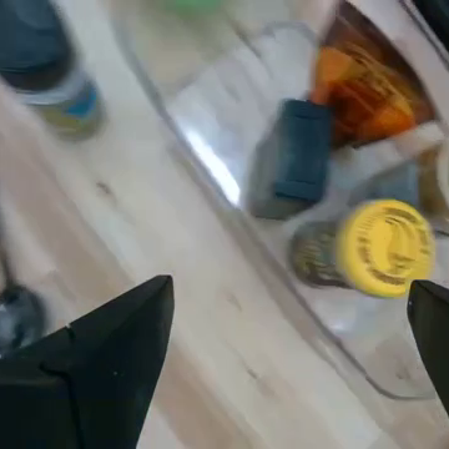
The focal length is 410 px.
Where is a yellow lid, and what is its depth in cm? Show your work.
Location: (384, 238)
Edge pixels: (385, 200), (385, 296)
Apparent span = 296 - 200 = 96 px
Real span ≈ 4.7 cm
Depth = focal length × real span / apparent span = 410 × 4.7 / 96 = 20.1 cm
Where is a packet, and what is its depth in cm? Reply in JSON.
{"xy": [368, 85], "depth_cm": 24.3}
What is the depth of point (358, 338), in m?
0.31
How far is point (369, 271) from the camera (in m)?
0.19
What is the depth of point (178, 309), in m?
0.29
